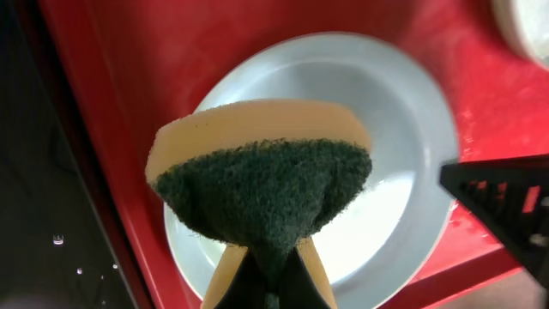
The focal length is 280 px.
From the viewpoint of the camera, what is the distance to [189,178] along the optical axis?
0.068 m

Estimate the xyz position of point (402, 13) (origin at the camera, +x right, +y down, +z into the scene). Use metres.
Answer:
(0.079, -0.087, 0.170)

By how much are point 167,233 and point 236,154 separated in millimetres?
108

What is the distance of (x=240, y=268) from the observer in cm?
7.2

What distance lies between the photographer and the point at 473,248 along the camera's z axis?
9.33 inches

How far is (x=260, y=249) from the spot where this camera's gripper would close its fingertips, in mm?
24

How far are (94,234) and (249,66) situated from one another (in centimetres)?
12.4

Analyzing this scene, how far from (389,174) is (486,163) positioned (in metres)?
0.056

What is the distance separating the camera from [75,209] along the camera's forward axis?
0.477 ft

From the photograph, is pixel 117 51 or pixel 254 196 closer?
pixel 254 196

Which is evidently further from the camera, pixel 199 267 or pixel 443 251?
pixel 443 251

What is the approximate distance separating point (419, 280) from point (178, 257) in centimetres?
19.5

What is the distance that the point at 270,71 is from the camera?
15.4 centimetres

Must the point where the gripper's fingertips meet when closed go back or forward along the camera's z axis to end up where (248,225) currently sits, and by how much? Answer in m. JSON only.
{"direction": "back", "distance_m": 0.024}

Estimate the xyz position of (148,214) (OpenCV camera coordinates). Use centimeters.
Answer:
(-6.9, 3.2, 15.2)

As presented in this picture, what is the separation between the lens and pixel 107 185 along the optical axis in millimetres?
143

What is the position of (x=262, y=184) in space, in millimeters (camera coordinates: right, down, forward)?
(-3, 7, 68)

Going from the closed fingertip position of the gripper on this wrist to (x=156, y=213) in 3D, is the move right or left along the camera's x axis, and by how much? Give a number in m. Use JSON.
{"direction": "left", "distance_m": 0.065}

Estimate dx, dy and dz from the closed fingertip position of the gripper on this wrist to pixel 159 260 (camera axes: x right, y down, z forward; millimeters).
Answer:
(-64, 26, 62)

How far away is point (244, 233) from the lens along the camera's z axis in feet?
0.236

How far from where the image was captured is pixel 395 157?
0.623 feet

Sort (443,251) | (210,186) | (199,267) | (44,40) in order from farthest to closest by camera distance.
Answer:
(443,251), (199,267), (44,40), (210,186)

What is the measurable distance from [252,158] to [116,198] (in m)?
0.110

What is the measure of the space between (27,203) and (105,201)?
0.036m

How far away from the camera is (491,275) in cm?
23.4

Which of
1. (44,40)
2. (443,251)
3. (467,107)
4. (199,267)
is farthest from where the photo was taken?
(443,251)

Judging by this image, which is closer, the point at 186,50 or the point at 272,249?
the point at 272,249
